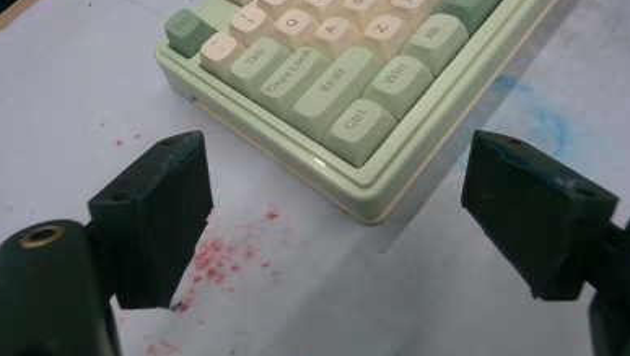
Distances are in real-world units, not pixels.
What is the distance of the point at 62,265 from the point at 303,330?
0.275ft

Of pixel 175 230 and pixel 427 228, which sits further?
pixel 427 228

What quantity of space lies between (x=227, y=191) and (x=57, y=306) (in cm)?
10.9

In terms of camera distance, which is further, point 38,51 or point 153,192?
point 38,51

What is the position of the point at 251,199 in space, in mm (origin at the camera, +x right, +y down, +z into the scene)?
(-28, 9, 156)

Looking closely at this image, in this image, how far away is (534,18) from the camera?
0.144 m

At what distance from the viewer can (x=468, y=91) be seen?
0.433ft

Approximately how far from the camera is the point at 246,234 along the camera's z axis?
0.486ft

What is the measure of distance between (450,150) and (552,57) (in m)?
0.060

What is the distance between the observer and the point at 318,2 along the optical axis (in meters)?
0.155

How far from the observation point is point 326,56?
14.6 centimetres

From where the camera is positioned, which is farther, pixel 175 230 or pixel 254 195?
pixel 254 195

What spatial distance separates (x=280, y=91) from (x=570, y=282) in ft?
0.354

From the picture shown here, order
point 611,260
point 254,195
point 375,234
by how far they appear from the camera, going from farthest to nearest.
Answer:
1. point 254,195
2. point 375,234
3. point 611,260

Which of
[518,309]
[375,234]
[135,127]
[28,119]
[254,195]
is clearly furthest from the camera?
[28,119]

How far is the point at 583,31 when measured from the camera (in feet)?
0.478

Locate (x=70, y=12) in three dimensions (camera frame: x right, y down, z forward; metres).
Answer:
(-0.202, -0.138, 0.290)

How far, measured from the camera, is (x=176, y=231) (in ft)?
0.278

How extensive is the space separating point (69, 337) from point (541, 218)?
8.8cm

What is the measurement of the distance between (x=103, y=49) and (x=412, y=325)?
266mm

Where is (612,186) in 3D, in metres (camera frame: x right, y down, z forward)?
(0.100, 0.003, 0.117)

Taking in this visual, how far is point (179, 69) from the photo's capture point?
0.168 metres

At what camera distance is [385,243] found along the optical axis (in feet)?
0.427
